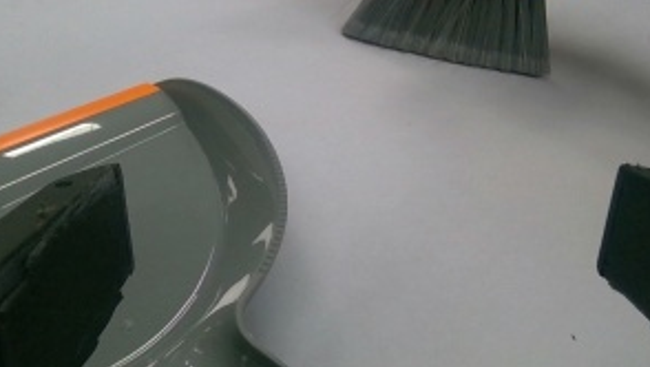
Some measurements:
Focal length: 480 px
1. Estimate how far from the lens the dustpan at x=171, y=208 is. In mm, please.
Its depth is about 198 mm.
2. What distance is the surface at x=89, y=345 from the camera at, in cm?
About 7.6 cm from the camera.
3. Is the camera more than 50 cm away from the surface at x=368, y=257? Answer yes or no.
No.
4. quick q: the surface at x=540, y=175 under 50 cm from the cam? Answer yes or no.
Yes.
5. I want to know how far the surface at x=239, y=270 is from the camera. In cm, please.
Its depth is about 17.0 cm.
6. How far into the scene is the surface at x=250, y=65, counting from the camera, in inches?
About 11.4 in.
